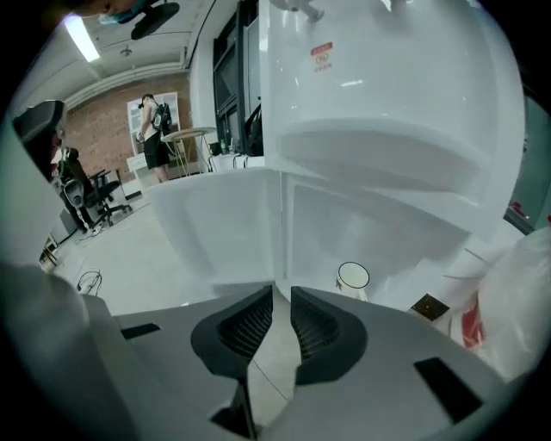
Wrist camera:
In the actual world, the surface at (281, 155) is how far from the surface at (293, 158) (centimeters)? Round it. 3 cm
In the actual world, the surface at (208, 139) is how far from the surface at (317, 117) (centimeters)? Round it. 242 cm
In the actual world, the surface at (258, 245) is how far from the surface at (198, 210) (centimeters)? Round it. 17 cm
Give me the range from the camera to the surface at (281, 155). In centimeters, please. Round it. 23 cm
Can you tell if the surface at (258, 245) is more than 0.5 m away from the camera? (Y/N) N
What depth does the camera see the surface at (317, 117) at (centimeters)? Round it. 16 cm
